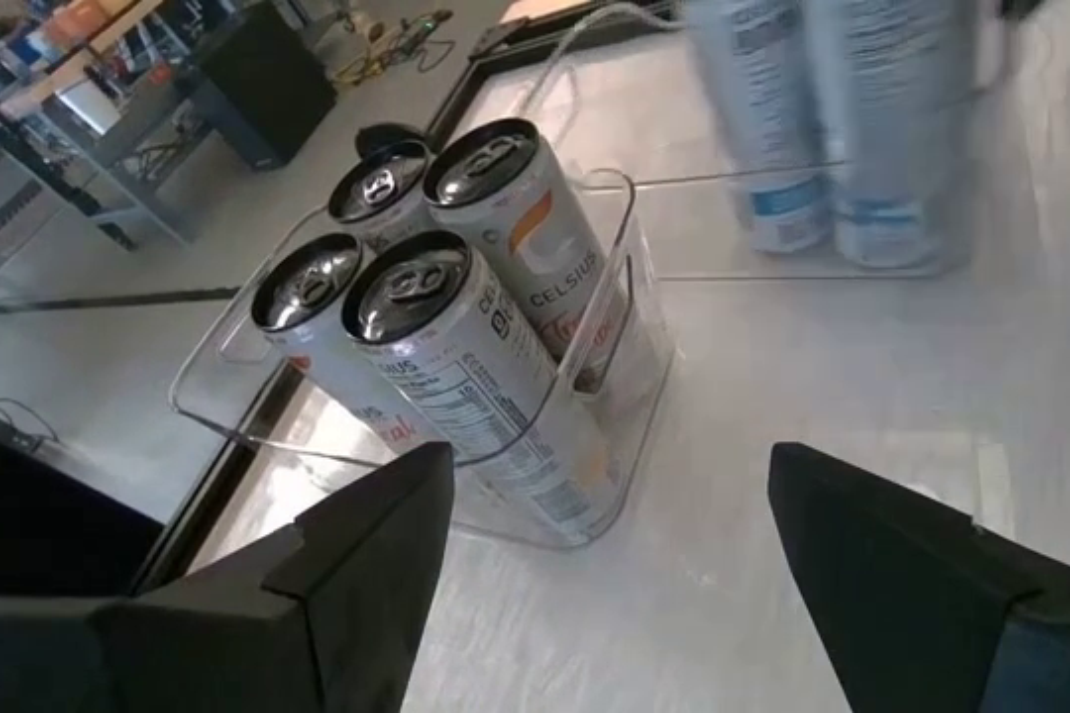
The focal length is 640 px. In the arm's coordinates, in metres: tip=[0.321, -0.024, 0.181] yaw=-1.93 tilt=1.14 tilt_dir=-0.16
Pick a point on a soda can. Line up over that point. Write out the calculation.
Soda can: at (375, 206)
Spot straight below the gripper: below the picture
Offset right in the picture ≈ -0.111 m
Offset up in the picture ≈ 0.181 m
Picture right, in the arm's axes = (cos(yaw), sin(yaw)) = (cos(-1.93), sin(-1.93)) = (-0.352, -0.936)
Picture up, in the arm's axes = (-sin(yaw), cos(yaw)) = (0.936, -0.352)
Move = offset right × picture right + offset up × picture up = -0.111 × (-0.352, -0.936) + 0.181 × (0.936, -0.352) = (0.208, 0.040) m
Target = tip + move = (0.321, -0.024) + (0.208, 0.040) = (0.529, 0.016) m
Distance to move = √(0.208² + 0.040²) = 0.212 m
Lined up to begin with (within 0.02 m)? 0.212 ≥ 0.02, so no
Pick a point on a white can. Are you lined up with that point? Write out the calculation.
White can: at (746, 30)
Spot straight below the gripper: below the picture
Offset right in the picture ≈ 0.059 m
Offset up in the picture ≈ 0.223 m
Picture right, in the arm's axes = (cos(yaw), sin(yaw)) = (cos(-1.93), sin(-1.93)) = (-0.352, -0.936)
Picture up, in the arm's axes = (-sin(yaw), cos(yaw)) = (0.936, -0.352)
Move = offset right × picture right + offset up × picture up = 0.059 × (-0.352, -0.936) + 0.223 × (0.936, -0.352) = (0.188, -0.134) m
Target = tip + move = (0.321, -0.024) + (0.188, -0.134) = (0.509, -0.158) m
Distance to move = √(0.188² + (-0.134)²) = 0.231 m
Lined up (within 0.02 m)? 0.231 ≥ 0.02, so no
